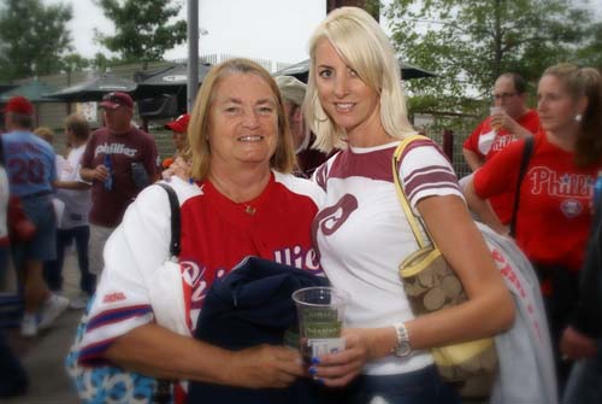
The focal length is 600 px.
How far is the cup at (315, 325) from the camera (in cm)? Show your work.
Edge pixels: (314, 286), (314, 363)
True size ≈ 12.8 cm
Size in pixels = 363 - 286 = 77 px
Depth = focal length * true size / size in pixels = 600 * 12.8 / 77 = 99.7 cm
